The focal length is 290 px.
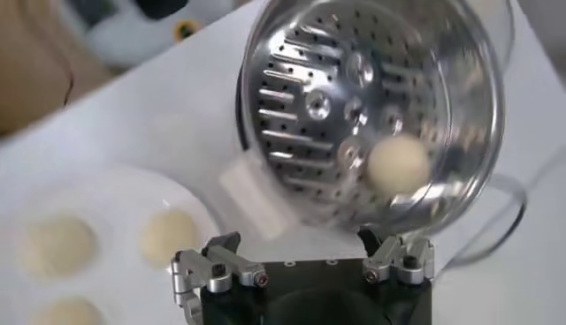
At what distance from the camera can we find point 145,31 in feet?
2.904

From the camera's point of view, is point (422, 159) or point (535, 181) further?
point (535, 181)

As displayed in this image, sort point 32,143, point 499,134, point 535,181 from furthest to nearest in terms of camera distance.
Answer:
point 535,181, point 32,143, point 499,134

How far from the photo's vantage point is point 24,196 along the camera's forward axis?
0.393 meters

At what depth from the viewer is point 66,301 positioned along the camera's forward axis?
403 mm

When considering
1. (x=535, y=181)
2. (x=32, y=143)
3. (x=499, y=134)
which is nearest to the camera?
(x=499, y=134)

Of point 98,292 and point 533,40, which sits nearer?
point 98,292

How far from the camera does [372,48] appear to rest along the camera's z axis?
1.217 ft

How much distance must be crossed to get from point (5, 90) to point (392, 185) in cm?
123.4

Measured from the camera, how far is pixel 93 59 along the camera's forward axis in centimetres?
89.0

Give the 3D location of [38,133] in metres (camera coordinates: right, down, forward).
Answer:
(-0.343, -0.048, 0.400)

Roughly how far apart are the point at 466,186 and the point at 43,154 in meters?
0.548

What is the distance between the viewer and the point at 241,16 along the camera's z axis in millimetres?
477

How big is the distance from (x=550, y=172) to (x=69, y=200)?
0.891 metres

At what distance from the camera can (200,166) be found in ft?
1.507

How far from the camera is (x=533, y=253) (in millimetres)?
523

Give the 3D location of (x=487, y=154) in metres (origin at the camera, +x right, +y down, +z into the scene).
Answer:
(0.231, -0.015, 0.330)

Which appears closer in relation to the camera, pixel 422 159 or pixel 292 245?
pixel 422 159

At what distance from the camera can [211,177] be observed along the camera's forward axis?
0.464m

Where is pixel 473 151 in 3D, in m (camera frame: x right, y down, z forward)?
(0.224, -0.020, 0.345)

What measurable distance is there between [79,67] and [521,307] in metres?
1.383

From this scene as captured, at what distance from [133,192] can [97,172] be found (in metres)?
0.057

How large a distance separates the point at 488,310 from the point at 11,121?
1.389 metres
